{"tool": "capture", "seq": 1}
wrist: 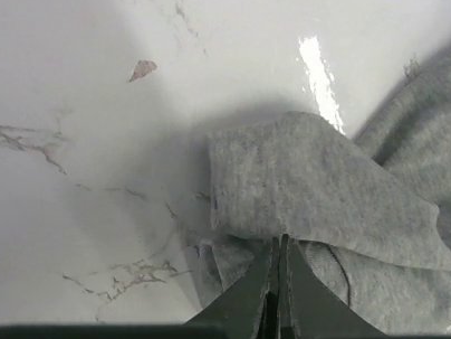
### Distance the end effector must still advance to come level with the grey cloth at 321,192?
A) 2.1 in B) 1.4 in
B) 1.4 in

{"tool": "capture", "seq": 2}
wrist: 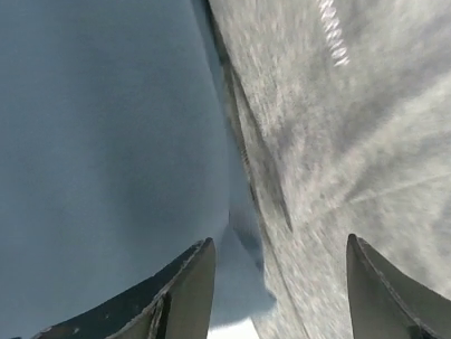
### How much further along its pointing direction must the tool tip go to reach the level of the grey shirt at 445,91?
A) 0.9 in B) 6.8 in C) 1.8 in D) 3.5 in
D) 3.5 in

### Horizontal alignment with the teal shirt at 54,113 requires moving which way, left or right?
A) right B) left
B) left

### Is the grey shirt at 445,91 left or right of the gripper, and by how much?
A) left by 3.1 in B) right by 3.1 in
B) right by 3.1 in

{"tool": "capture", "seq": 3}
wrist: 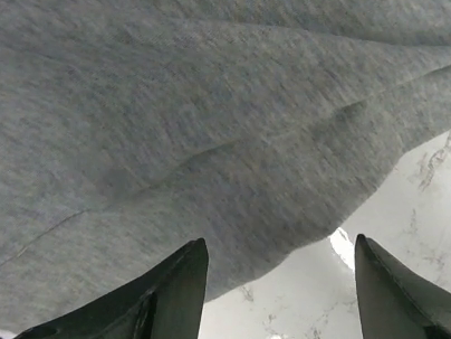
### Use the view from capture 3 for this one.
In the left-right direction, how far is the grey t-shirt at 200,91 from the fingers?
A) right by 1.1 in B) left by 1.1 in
B) left by 1.1 in

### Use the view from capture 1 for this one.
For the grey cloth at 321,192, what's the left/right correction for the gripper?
Right by 0.7 in

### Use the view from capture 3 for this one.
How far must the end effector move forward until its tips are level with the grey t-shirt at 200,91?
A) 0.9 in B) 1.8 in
B) 1.8 in

